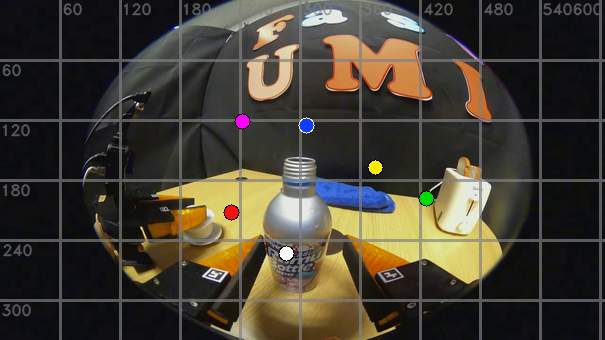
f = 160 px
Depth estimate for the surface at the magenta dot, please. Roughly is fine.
Around 59 cm.
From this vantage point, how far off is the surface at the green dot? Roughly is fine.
Around 40 cm.
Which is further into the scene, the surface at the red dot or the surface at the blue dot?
The surface at the blue dot.
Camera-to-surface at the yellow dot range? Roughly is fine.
Around 44 cm.
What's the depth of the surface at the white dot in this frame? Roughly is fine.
Around 10 cm.
